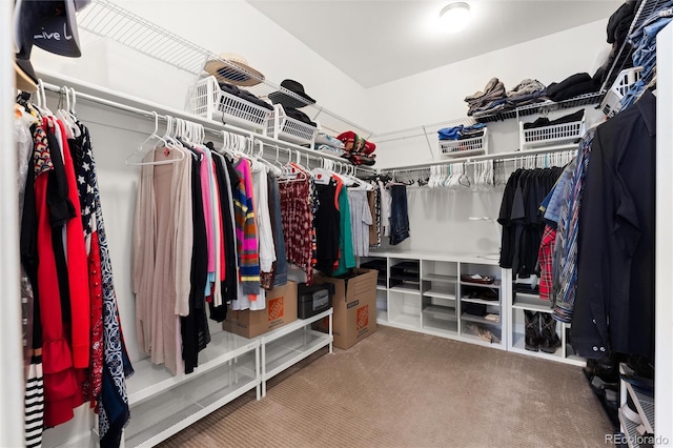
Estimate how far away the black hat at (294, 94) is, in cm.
240.0
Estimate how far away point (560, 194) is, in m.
1.45
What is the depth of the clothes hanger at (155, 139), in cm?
155.0
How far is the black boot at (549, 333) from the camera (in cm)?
254.3
